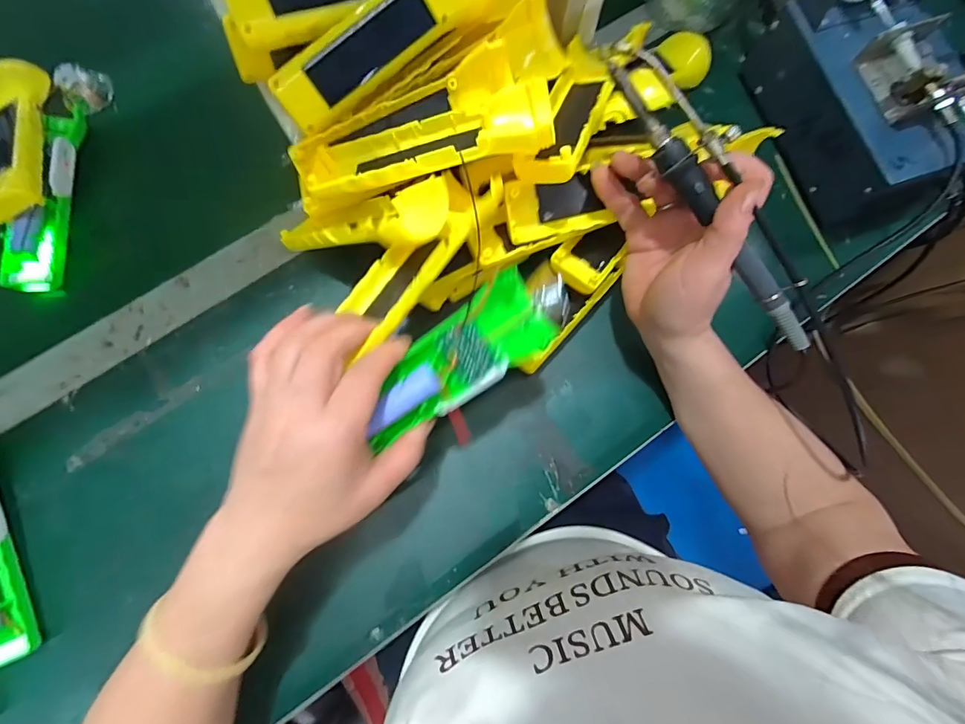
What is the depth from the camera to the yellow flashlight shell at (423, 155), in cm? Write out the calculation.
Opposite edges: (298, 181), (552, 108)
Physical size across the view ≈ 17.4 cm
Size in pixels = √((552 − 298)² + (181 − 108)²) = 264 px
Focal length ≈ 440 px
Distance = focal length × physical size / size in pixels = 440 × 17.4 / 264 = 29.0 cm
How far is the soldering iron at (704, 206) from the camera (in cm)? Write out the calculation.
Opposite edges: (607, 69), (810, 340)
Physical size across the view ≈ 19.8 cm
Size in pixels = √((810 − 607)² + (340 − 69)²) = 339 px
Distance = focal length × physical size / size in pixels = 440 × 19.8 / 339 = 25.7 cm
